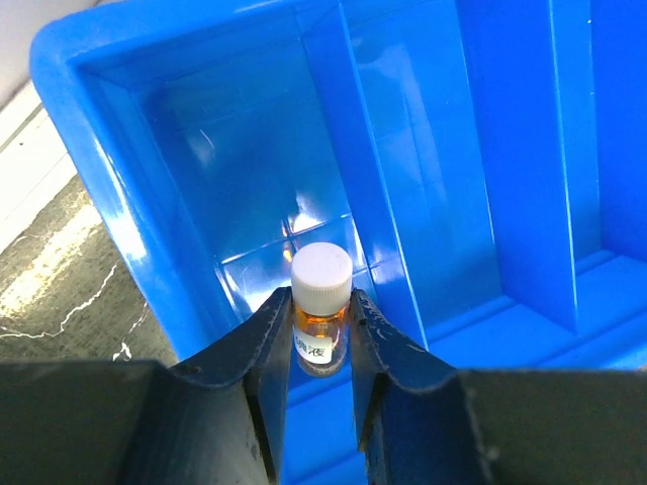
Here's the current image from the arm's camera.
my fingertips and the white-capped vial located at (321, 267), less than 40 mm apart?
Yes

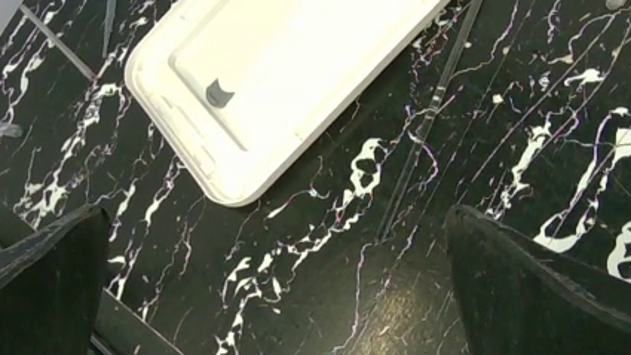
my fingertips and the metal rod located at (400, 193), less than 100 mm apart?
No

